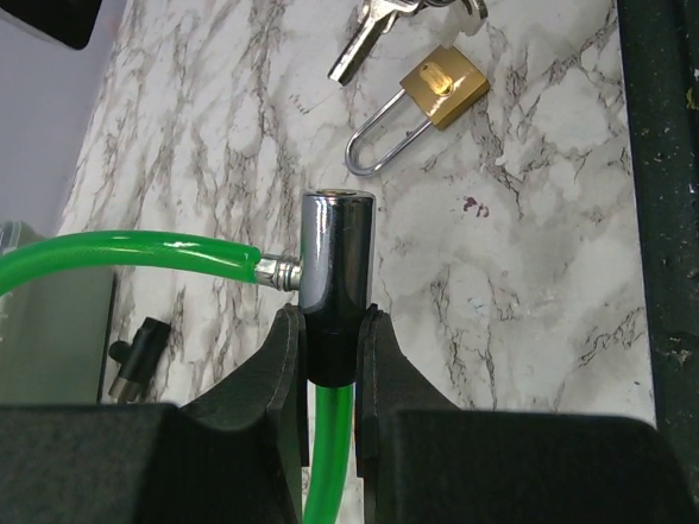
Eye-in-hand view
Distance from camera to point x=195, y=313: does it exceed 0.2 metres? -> Yep
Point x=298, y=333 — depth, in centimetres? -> It's roughly 11.9 centimetres from the lens.
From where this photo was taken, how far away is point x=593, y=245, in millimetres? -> Roughly 249 millimetres from the viewpoint.
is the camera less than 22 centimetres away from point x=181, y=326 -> Nope
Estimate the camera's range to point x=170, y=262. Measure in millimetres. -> 147 millimetres or so.
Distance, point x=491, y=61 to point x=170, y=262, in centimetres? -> It comes to 27.5 centimetres.
